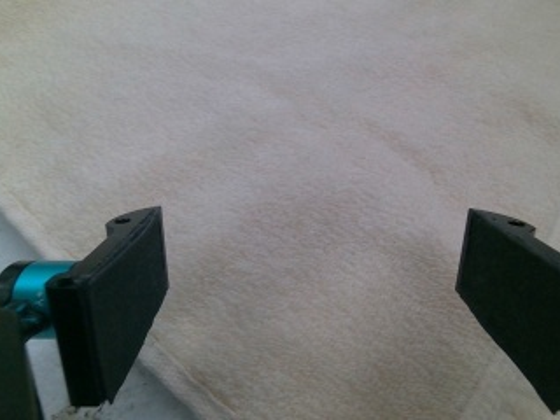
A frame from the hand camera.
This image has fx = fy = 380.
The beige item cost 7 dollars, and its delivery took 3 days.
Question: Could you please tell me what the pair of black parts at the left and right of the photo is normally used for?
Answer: They are normally used for gripping and holding objects between them.

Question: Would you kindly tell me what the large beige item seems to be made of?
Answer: It seems to be made of a soft, slightly fuzzy fabric.

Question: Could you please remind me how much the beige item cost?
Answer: The beige item cost 7 dollars.

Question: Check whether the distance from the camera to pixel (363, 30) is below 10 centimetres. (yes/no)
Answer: no

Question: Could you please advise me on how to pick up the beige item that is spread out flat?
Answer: Pinch an edge and lift gently.

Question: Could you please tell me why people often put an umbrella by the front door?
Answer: They put it there so it is easy to grab on the way out if it is raining.

